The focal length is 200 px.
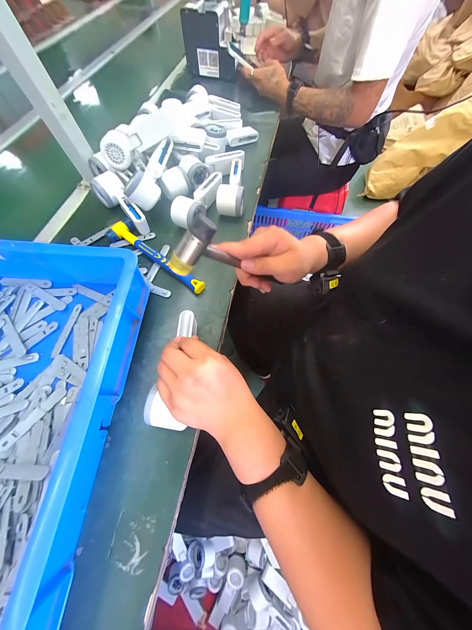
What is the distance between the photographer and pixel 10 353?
0.322 metres

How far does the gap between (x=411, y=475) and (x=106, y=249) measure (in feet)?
1.420

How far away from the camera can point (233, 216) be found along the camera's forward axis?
1.478 ft

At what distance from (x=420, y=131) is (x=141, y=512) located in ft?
7.394

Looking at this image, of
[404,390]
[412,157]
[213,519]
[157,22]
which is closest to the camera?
[404,390]

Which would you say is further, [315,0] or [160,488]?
[315,0]

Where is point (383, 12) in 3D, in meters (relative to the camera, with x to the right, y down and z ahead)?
(0.332, -0.680, 0.451)

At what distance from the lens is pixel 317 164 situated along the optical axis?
794mm

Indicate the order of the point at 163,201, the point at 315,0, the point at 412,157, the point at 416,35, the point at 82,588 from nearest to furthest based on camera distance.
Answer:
1. the point at 82,588
2. the point at 163,201
3. the point at 416,35
4. the point at 315,0
5. the point at 412,157

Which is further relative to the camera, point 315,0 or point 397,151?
point 397,151

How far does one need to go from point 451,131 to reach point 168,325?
2084 millimetres

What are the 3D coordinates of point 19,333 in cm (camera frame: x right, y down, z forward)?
(-36.1, 3.0, 33.5)

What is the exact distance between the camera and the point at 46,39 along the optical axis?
91.4cm

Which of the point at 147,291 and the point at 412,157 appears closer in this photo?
the point at 147,291

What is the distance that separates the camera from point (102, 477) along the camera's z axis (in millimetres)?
269

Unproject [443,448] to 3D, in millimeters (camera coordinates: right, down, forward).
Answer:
(153, 98, 149)

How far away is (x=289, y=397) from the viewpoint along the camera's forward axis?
375mm

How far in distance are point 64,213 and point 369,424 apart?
68.2cm

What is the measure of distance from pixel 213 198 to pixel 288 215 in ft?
1.963

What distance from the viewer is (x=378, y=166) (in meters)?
1.443

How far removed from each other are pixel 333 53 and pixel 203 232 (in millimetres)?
890

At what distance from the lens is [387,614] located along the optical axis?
0.166 meters

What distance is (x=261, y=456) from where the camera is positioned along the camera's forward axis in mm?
227
